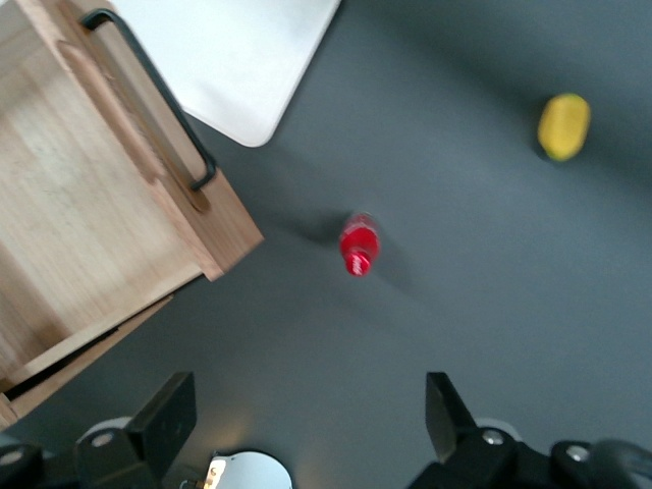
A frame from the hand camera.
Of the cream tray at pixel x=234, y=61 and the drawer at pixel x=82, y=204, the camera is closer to the drawer.
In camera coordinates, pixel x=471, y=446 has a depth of 9.3 centimeters.
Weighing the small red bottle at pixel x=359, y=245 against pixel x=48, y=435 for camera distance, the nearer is the small red bottle at pixel x=359, y=245.
